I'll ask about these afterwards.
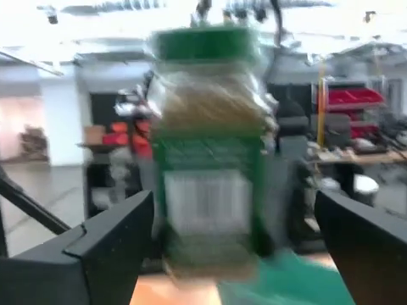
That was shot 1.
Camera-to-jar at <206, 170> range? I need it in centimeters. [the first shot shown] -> 11 cm.
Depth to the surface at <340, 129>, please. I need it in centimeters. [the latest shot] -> 295 cm.
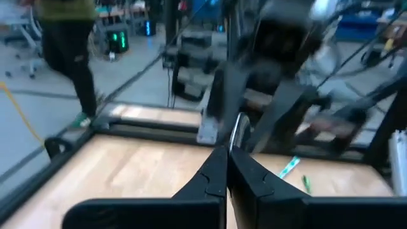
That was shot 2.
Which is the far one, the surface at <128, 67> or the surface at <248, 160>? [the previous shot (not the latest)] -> The surface at <128, 67>.
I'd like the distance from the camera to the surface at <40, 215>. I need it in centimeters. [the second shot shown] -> 35 cm.
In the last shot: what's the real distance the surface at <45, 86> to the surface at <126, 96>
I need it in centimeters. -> 124 cm.
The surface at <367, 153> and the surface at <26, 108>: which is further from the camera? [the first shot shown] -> The surface at <26, 108>.
